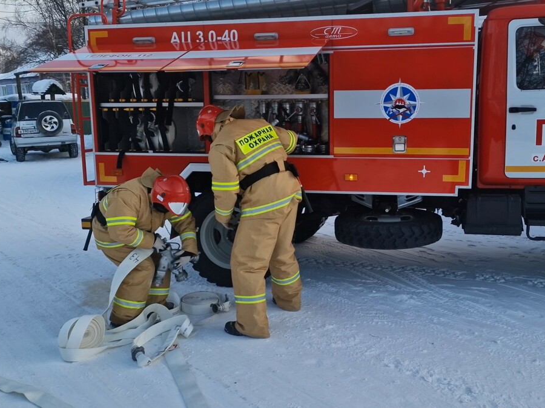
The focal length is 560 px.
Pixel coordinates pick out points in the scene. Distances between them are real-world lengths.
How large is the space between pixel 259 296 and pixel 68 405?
1.44 meters

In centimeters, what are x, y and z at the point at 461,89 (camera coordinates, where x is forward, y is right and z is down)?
(457, 156, -95)

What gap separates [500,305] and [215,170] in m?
2.60

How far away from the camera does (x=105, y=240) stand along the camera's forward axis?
441cm

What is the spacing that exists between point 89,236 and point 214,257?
1.15 m

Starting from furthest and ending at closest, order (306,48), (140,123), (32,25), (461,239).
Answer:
(32,25) → (461,239) → (140,123) → (306,48)

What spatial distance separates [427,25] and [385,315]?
2.41 metres

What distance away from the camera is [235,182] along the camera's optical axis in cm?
420

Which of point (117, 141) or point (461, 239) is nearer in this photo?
point (117, 141)

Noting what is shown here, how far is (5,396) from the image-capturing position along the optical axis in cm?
343

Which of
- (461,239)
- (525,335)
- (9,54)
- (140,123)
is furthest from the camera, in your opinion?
(9,54)

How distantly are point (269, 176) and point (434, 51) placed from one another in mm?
1755

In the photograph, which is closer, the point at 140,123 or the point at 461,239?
the point at 140,123

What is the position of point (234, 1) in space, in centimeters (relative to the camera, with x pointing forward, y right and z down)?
(543, -37, -194)

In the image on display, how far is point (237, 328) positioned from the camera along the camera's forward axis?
4195 mm

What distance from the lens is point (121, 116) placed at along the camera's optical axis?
218 inches

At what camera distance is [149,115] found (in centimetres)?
547

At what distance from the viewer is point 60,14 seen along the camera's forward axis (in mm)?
19450

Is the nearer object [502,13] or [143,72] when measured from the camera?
[502,13]

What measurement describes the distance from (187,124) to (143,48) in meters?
0.81

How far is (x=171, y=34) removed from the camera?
526 cm

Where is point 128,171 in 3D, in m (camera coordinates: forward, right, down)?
(5.52, -1.38, -0.31)

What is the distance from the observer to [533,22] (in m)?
4.47
